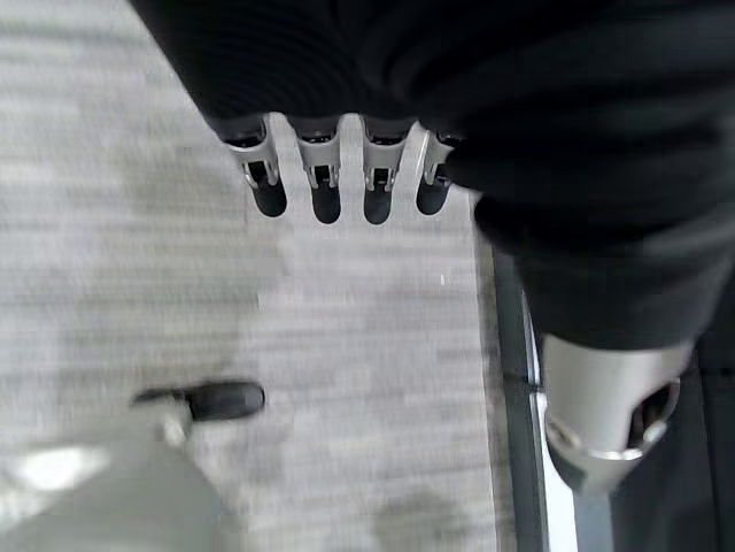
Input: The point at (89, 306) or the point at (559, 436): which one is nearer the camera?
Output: The point at (559, 436) sits closer.
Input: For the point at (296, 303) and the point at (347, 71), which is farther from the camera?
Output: It would be the point at (296, 303).
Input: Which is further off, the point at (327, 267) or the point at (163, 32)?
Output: The point at (327, 267) is the more distant one.
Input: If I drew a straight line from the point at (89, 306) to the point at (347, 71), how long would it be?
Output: They're about 69.0cm apart.
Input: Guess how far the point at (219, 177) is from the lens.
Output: It's about 62.8cm away.
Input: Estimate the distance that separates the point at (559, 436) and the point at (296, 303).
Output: Roughly 58.1cm.
